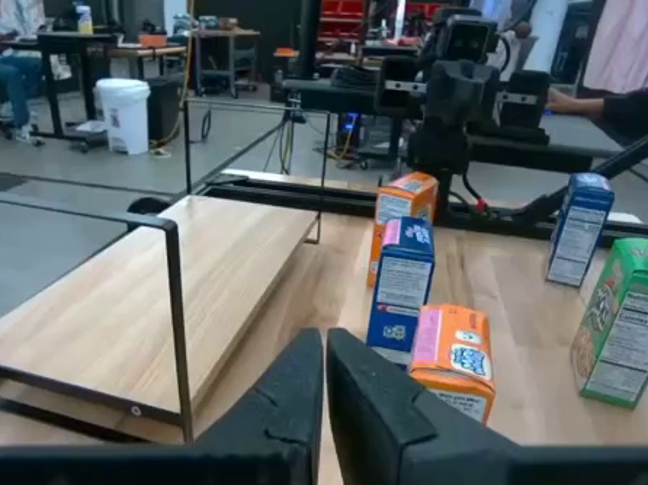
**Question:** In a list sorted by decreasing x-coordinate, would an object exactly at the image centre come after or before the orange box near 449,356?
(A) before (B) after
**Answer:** (B)

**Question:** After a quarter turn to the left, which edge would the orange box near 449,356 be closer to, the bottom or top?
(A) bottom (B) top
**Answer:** (B)

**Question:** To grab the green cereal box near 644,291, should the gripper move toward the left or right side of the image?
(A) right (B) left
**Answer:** (A)

